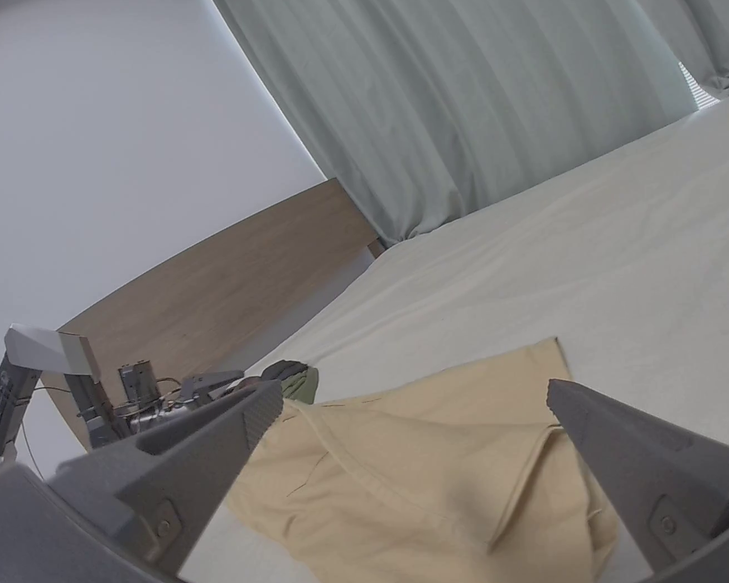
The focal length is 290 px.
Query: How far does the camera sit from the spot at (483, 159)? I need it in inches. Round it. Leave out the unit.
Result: 37
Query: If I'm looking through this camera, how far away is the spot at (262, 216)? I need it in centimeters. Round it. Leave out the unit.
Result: 120
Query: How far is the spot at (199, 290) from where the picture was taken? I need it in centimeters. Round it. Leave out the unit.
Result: 101
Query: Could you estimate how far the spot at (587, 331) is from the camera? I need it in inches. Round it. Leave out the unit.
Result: 10
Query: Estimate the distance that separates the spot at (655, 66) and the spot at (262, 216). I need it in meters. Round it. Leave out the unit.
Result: 1.52
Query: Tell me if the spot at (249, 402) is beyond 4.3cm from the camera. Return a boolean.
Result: True
